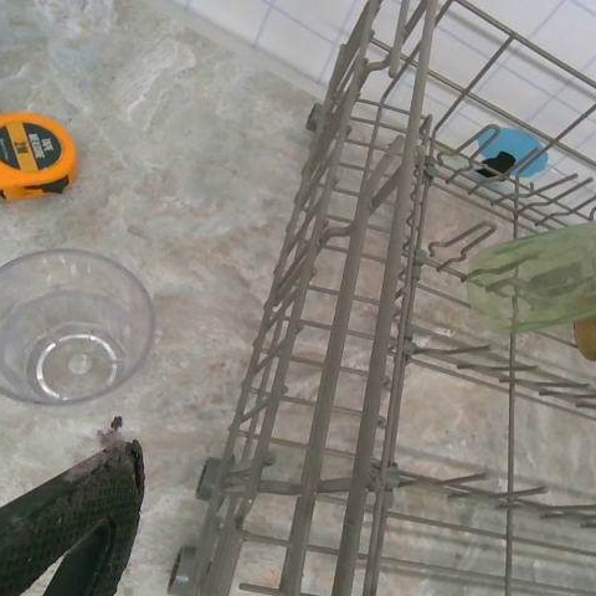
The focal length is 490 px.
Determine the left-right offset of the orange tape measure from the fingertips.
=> Best guess: 9.5 in left.
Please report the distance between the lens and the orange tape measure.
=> 13.2 in.
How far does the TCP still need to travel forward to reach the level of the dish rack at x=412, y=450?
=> About 8.9 in, forward only.
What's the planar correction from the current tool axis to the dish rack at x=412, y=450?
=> Shift 1.3 in right and 8.6 in down.
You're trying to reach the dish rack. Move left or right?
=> right
